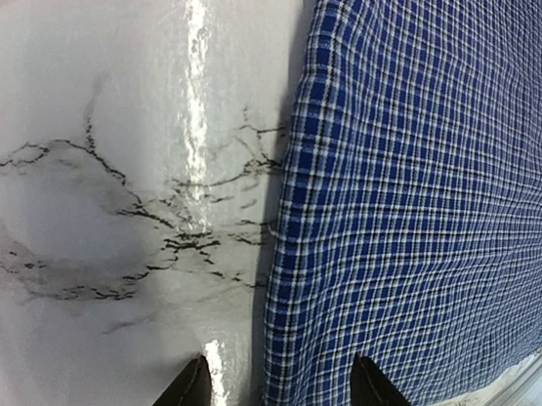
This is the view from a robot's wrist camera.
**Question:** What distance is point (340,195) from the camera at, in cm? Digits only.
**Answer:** 9.2

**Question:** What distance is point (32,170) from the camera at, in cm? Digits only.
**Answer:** 6.7

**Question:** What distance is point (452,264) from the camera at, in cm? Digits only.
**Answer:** 13.0

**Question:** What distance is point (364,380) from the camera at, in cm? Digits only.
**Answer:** 7.6

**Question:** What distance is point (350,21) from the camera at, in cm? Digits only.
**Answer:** 8.3

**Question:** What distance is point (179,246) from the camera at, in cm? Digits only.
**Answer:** 8.6

